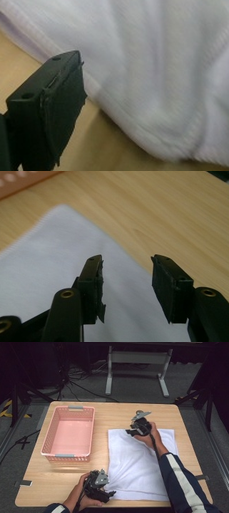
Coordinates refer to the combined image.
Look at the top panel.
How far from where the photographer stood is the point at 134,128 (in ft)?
0.402

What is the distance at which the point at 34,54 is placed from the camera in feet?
0.496

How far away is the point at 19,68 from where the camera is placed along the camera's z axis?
152 millimetres

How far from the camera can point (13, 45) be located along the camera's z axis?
0.158 meters

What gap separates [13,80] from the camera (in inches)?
5.85
